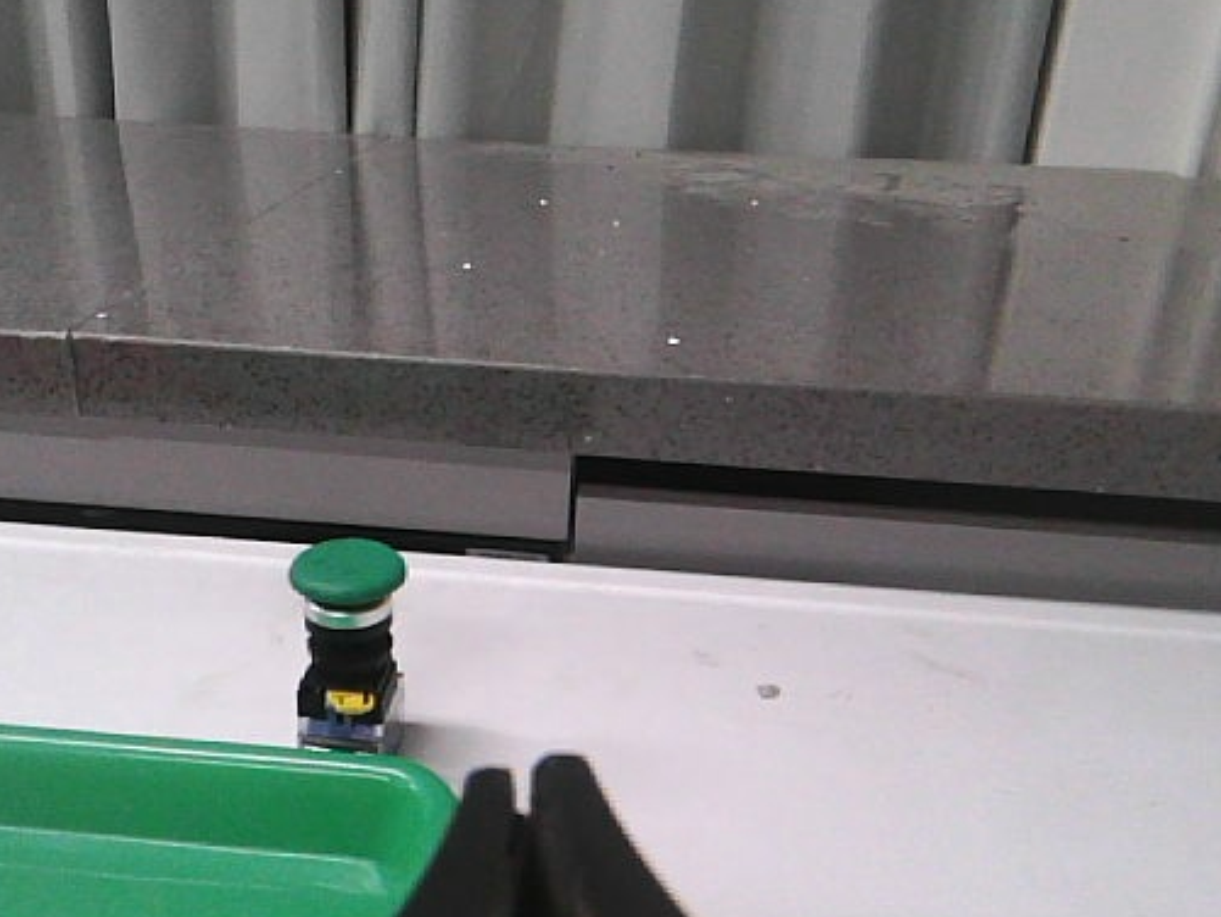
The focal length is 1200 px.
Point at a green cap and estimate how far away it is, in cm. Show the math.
Pixel: (347, 571)
Endpoints: (291, 573), (405, 573)
Apparent span = 405 - 291 = 114 px
Physical span ≈ 3.7 cm
Distance = focal length * physical span / apparent span = 1200 * 3.7 / 114 = 38.9 cm
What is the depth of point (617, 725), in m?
0.448
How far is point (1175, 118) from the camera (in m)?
1.003
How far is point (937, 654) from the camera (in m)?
0.497
